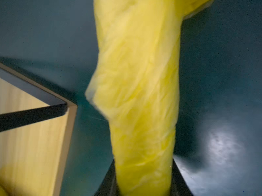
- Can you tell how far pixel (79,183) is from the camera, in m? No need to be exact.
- around 0.16 m
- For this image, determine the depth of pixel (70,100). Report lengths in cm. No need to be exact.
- around 14 cm
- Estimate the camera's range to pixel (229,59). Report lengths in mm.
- around 78 mm
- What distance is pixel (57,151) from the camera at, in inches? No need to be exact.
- around 6 in
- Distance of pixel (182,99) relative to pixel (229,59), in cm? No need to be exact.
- around 4 cm
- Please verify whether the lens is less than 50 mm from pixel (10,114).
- no
